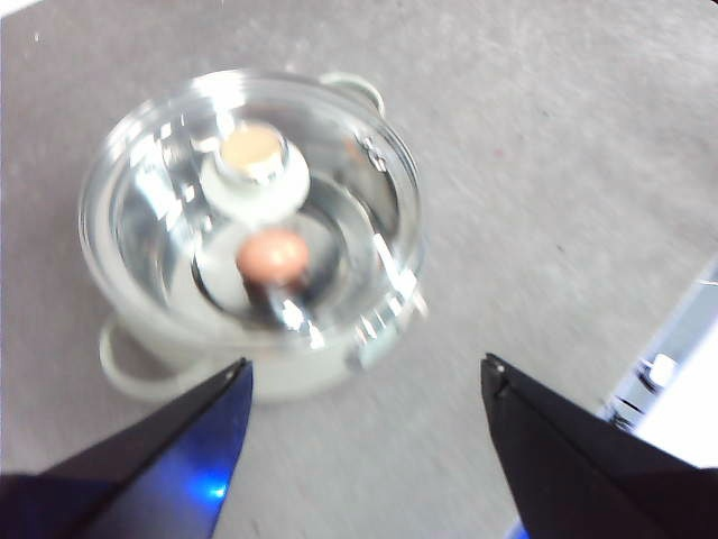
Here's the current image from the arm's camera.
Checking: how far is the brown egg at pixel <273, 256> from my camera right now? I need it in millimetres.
The brown egg at pixel <273, 256> sits 312 millimetres from the camera.
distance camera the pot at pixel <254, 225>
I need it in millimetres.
The pot at pixel <254, 225> lies at roughly 326 millimetres from the camera.
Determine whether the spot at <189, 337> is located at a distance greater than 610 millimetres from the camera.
No
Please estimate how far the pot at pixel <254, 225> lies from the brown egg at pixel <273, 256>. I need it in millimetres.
Between the pot at pixel <254, 225> and the brown egg at pixel <273, 256>, the distance is 29 millimetres.
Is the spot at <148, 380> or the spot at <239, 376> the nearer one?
In the comparison between the spot at <148, 380> and the spot at <239, 376>, the closer to the camera is the spot at <239, 376>.
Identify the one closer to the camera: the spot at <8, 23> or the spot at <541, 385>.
Of the spot at <8, 23> and the spot at <541, 385>, the shallower in depth is the spot at <541, 385>.
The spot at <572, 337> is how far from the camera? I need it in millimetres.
In camera coordinates, the spot at <572, 337> has a depth of 489 millimetres.
